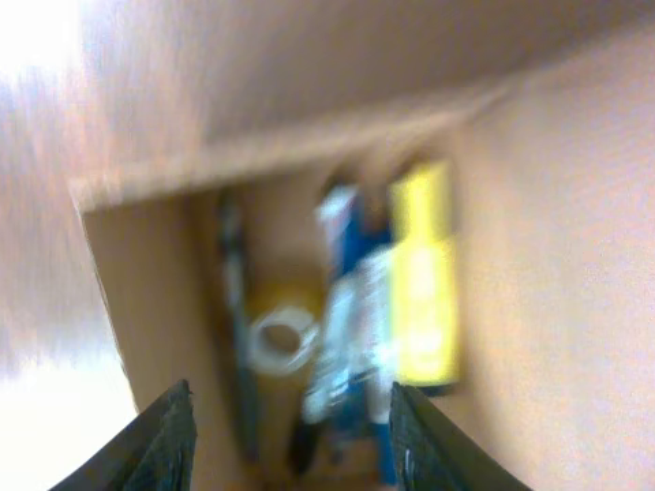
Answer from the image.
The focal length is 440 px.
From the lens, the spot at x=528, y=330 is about 24.6 centimeters away.
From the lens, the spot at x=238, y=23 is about 22.5 centimeters away.
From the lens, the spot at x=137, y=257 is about 17.3 centimeters away.
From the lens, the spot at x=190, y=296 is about 22.0 centimeters away.
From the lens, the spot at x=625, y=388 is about 24.9 centimeters away.
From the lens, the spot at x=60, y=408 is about 26.8 centimeters away.
